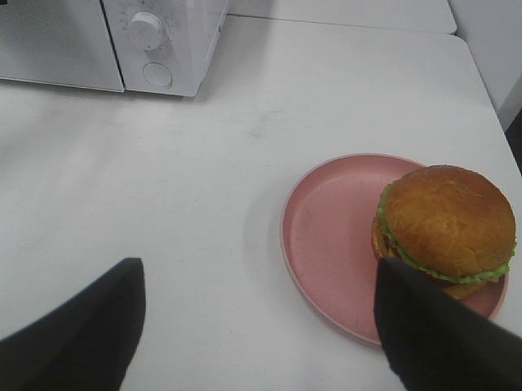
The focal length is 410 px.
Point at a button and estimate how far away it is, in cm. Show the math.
Location: (157, 73)
Edge pixels: (143, 74), (171, 74)
Apparent size = 171 - 143 = 28 px
Physical size ≈ 3.5 cm
Depth = focal length · physical size / apparent size = 410 · 3.5 / 28 = 51.2 cm
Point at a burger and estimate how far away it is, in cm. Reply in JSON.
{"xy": [444, 220], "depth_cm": 30.8}
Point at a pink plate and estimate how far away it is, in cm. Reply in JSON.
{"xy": [329, 212], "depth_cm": 41.8}
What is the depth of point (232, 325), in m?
0.349
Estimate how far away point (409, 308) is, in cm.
9.9
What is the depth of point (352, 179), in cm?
44.3
